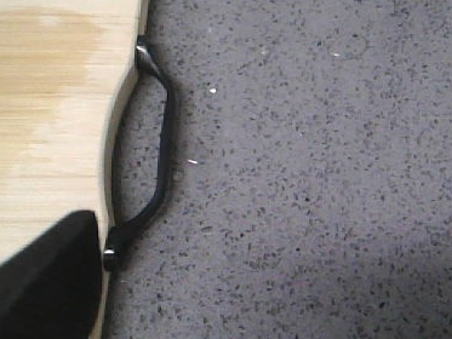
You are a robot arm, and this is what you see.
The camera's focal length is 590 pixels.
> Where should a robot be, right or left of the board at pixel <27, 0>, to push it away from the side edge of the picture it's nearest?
Left
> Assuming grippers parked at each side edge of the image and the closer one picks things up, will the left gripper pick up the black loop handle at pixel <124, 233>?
Yes
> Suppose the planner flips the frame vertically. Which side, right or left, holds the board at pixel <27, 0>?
Left
